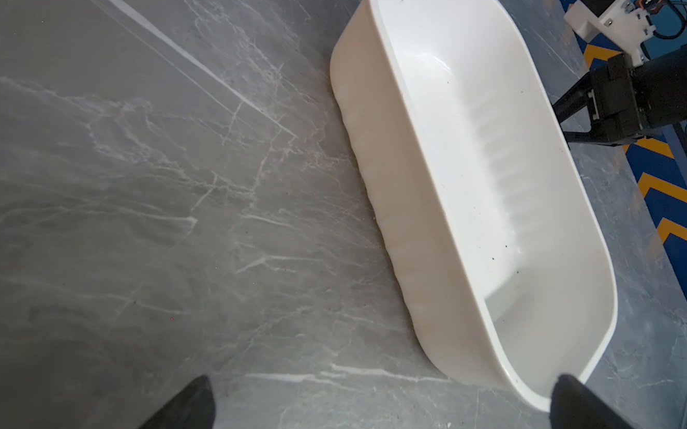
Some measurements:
If I'm looking through this camera, how far away is the bin at pixel (385, 194)? Use a full sentence.

The bin at pixel (385, 194) appears at a camera distance of 0.20 metres.

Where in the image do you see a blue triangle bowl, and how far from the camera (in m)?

I don't see a blue triangle bowl.

Which one is farther, camera-wise: pixel (370, 362) or pixel (0, 109)? Use a full sentence.

Measured from the camera, the farther of pixel (370, 362) and pixel (0, 109) is pixel (370, 362).

checking depth order, pixel (73, 316) or pixel (659, 296) nearer the camera? Use a full sentence.

Between pixel (73, 316) and pixel (659, 296), the one more in the foreground is pixel (73, 316).

